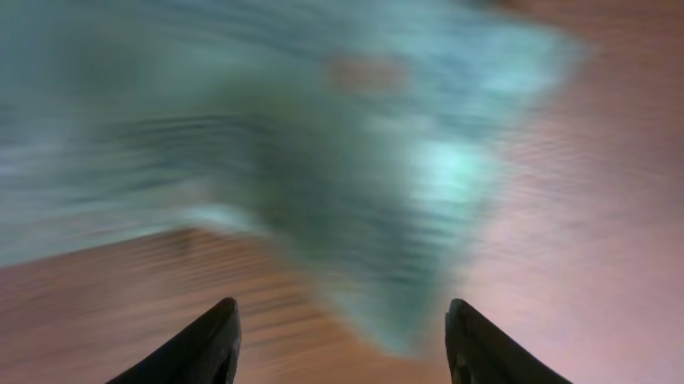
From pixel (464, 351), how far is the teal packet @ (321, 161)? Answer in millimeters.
59 mm
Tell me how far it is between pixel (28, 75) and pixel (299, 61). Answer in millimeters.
59 mm
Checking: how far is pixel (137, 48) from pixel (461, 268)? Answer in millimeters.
121 mm
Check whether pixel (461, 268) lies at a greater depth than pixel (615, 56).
yep
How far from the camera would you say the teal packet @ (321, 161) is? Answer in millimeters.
97 mm
